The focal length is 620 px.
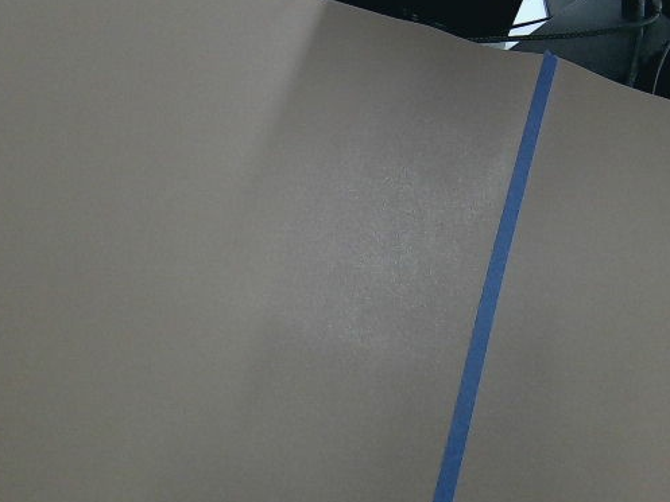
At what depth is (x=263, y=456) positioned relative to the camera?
1.069 ft

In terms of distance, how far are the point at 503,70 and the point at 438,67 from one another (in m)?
0.046

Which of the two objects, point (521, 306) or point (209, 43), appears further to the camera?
point (209, 43)

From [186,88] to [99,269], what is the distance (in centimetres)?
13.7

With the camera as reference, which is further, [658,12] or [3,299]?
[658,12]

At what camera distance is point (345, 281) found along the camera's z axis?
367mm

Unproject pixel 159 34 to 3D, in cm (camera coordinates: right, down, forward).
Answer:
(-12.2, -15.1, 43.3)

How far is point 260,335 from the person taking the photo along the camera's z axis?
35.1cm

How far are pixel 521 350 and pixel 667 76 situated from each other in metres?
0.306

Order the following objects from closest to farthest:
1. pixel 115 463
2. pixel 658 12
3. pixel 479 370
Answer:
1. pixel 115 463
2. pixel 479 370
3. pixel 658 12

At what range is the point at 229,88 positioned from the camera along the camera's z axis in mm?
418

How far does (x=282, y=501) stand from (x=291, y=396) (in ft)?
0.173

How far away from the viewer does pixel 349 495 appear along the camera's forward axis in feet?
1.050

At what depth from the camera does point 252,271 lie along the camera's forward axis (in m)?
0.366

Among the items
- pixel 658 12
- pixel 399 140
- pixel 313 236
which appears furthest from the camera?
pixel 658 12

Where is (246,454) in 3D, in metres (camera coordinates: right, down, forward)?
(-0.046, 0.106, 0.326)

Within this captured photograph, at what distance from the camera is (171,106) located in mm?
410

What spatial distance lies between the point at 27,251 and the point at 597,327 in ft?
1.101

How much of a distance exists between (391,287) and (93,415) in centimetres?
17.6

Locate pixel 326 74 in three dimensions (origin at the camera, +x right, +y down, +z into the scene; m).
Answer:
(-0.006, -0.122, 0.427)

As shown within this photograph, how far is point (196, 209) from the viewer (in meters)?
0.381

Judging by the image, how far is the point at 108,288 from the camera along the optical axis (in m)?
0.358
